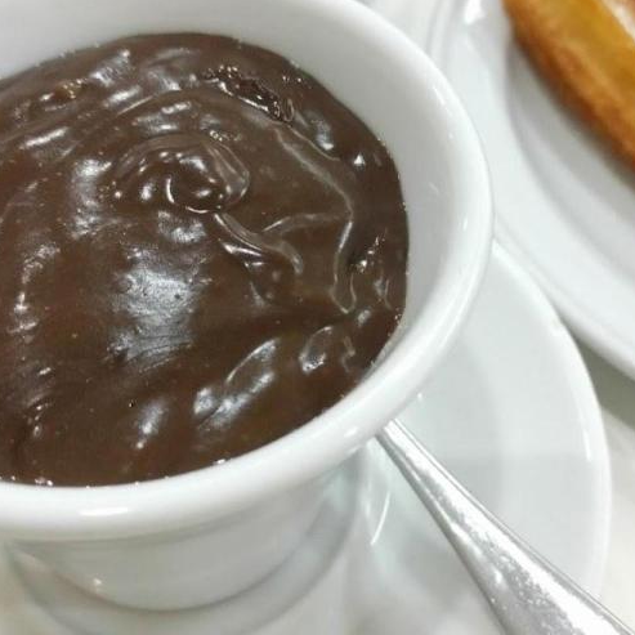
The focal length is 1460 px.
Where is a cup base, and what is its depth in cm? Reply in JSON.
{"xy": [228, 609], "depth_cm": 20.9}
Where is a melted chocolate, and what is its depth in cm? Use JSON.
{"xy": [117, 264], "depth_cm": 17.9}
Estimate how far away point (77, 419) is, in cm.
17.0
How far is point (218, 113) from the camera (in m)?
0.198
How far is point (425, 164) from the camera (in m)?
0.193
